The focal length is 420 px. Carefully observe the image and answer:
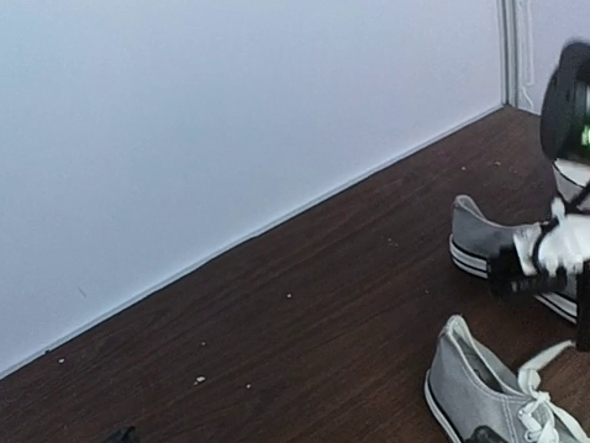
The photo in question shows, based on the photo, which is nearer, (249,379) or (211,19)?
(249,379)

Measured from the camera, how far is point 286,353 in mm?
403

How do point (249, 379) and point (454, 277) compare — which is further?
point (454, 277)

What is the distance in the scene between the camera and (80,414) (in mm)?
386

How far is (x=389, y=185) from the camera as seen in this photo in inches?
24.09

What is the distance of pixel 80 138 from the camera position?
44.4 cm

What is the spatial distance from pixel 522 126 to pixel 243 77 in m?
0.51

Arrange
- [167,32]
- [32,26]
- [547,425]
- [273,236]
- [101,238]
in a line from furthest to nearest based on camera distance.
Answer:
1. [273,236]
2. [101,238]
3. [167,32]
4. [32,26]
5. [547,425]

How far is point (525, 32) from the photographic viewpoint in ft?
2.34

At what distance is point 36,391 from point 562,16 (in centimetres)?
105.2

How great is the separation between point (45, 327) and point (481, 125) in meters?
0.80

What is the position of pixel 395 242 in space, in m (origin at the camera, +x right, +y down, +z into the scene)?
(0.124, 0.026, 0.503)

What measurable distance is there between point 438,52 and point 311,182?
1.090ft

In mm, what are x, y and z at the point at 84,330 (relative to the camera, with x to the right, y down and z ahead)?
(-287, 145, 503)

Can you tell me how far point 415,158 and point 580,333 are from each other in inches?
17.43

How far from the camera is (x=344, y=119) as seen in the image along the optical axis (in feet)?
2.04

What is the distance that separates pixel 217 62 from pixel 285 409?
0.41 metres

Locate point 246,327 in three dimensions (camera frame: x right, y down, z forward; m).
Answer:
(-0.054, 0.117, 0.445)

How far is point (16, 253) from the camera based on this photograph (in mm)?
445

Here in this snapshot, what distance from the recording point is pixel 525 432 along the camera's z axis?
22.0 centimetres

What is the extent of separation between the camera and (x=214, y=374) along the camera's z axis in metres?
0.40

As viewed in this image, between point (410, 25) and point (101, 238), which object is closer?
point (101, 238)

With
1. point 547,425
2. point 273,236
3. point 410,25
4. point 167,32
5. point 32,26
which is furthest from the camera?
point 410,25
